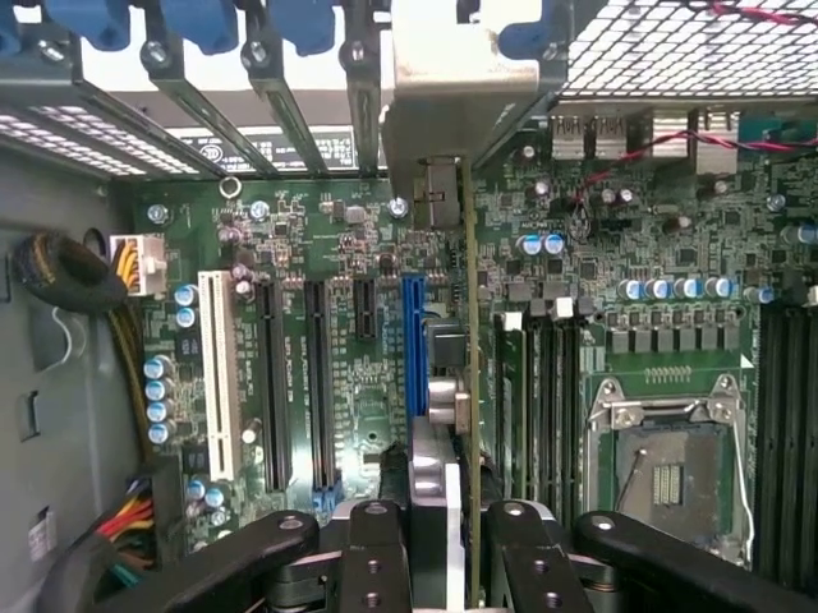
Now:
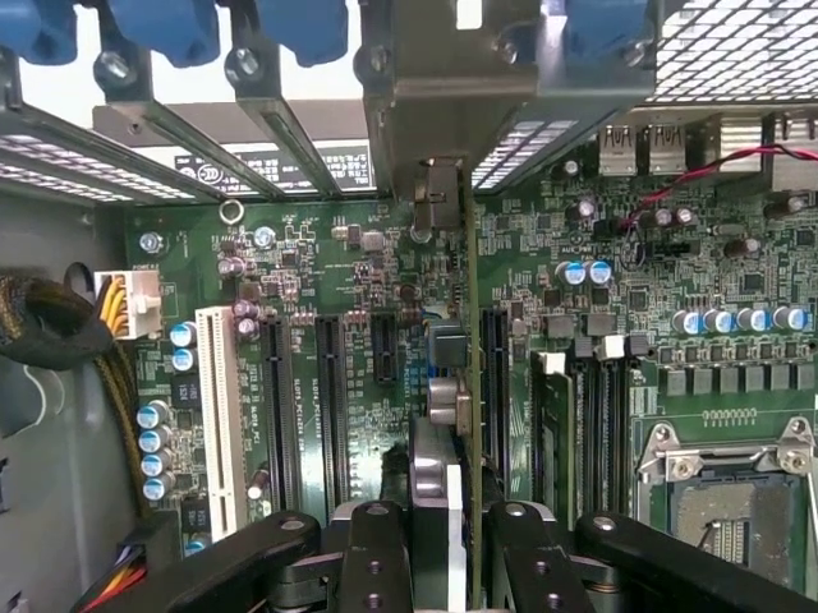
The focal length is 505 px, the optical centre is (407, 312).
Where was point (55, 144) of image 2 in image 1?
[97, 116]
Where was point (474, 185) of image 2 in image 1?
hidden
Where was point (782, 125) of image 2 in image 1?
[704, 118]
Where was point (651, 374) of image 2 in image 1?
[599, 335]
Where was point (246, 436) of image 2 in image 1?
[241, 387]
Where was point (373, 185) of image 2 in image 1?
[356, 166]
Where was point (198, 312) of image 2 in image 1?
[201, 274]
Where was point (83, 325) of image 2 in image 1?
[104, 278]
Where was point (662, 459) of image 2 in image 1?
[609, 409]
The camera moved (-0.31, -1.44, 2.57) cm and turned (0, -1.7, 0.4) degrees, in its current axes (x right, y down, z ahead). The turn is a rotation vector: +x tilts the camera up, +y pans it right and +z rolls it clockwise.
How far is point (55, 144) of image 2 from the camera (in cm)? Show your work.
Match in image 1: (97, 116)
Lens distortion: small
Without the rotation = (97, 116) rotated by (0, 1.7, -0.4) degrees = (116, 122)
Shift in x = 116 - 55 = 61 px
Pixels from centre = 116 - 407 = -291 px
Depth = (focal length * move right - pixels from centre * move ahead) / shift = (505 * (-0.31) - (-291) * 2.57) / 61 = (-156.55 - (-747.87)) / 61 = 591.32 / 61 = 9.7 cm
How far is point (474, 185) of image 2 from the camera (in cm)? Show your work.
Match in image 1: hidden, so can't triangulate
Estimated depth: about 16.9 cm
